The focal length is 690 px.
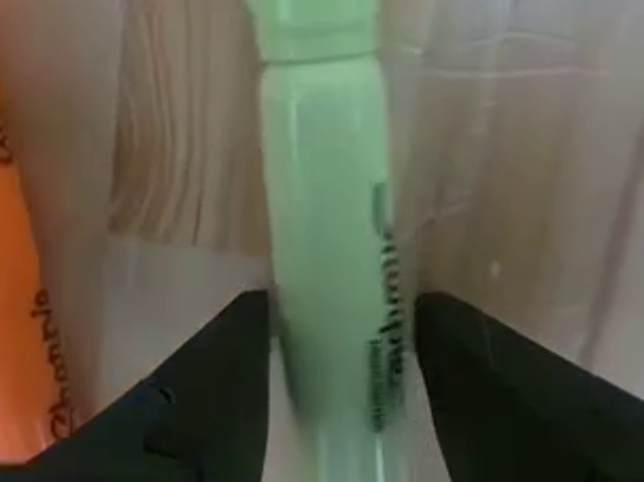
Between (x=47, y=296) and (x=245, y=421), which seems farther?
(x=47, y=296)

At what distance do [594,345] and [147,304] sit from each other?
0.209 feet

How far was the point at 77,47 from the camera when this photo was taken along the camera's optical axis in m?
0.087

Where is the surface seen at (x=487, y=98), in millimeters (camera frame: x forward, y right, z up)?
(89, 21, 18)

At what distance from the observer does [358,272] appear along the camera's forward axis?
89mm

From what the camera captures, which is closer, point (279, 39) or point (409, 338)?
point (279, 39)

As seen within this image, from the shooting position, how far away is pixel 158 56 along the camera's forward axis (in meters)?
0.087

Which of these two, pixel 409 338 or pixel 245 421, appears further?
pixel 409 338

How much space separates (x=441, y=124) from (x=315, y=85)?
0.019 metres

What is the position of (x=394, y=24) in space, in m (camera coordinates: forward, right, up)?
(0.086, 0.009, 0.027)

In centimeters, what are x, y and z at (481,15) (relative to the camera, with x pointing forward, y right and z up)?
(8.5, 2.0, 2.8)

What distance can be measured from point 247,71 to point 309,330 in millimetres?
35

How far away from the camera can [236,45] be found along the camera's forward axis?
0.087 m

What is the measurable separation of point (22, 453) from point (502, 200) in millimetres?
74

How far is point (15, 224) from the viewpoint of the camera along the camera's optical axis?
0.089 metres

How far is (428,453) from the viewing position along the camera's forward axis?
0.109 meters

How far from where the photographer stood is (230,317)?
0.307 feet

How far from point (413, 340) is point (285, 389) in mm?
20

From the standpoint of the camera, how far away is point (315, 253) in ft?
0.288

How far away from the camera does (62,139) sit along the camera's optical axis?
0.091 metres
